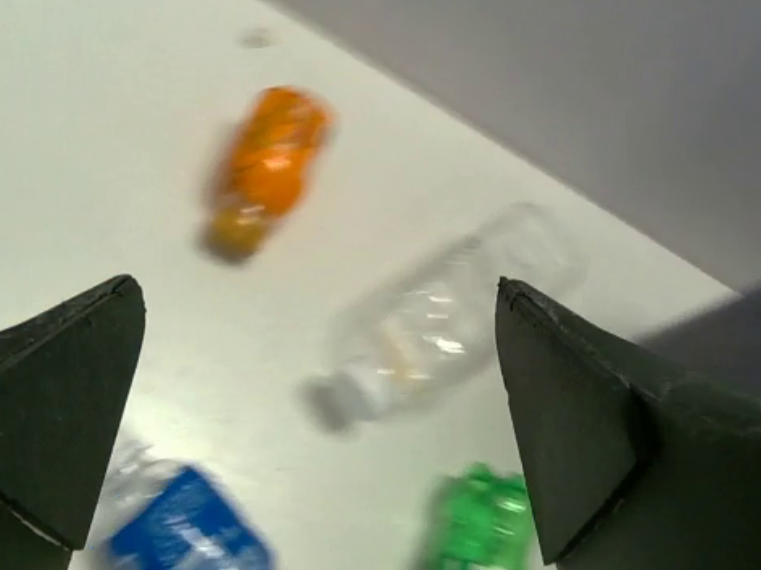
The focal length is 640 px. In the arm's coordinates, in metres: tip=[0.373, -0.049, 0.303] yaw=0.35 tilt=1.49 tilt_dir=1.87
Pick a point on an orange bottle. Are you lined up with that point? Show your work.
Orange bottle: pixel (281, 137)
Where the gripper would land if it went straight down: (85, 492)
Offset right in the picture ≈ 0.066 m
Offset up in the picture ≈ 0.226 m
Picture right, in the arm's axes = (cos(yaw), sin(yaw)) = (cos(0.35), sin(0.35)) = (0.939, 0.343)
Picture up, in the arm's axes = (-sin(yaw), cos(yaw)) = (-0.343, 0.939)
Move = offset right × picture right + offset up × picture up = 0.066 × (0.939, 0.343) + 0.226 × (-0.343, 0.939) = (-0.016, 0.235) m
New position = tip + move = (0.373, -0.049) + (-0.016, 0.235) = (0.357, 0.186) m
Distance to move = √((-0.016)² + 0.235²) = 0.236 m
Lined up (within 0.02 m)? 0.236 ≥ 0.02, so no
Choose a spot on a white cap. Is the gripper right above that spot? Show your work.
White cap: pixel (360, 390)
Where the gripper would land if it went straight down: (85, 492)
Offset right in the picture ≈ 0.142 m
Offset up in the picture ≈ 0.065 m
Picture right, in the arm's axes = (cos(yaw), sin(yaw)) = (cos(0.35), sin(0.35)) = (0.939, 0.343)
Picture up, in the arm's axes = (-sin(yaw), cos(yaw)) = (-0.343, 0.939)
Move = offset right × picture right + offset up × picture up = 0.142 × (0.939, 0.343) + 0.065 × (-0.343, 0.939) = (0.111, 0.110) m
New position = tip + move = (0.373, -0.049) + (0.111, 0.110) = (0.484, 0.061) m
Distance to move = √(0.111² + 0.110²) = 0.156 m
Lined up (within 0.02 m)? 0.156 ≥ 0.02, so no
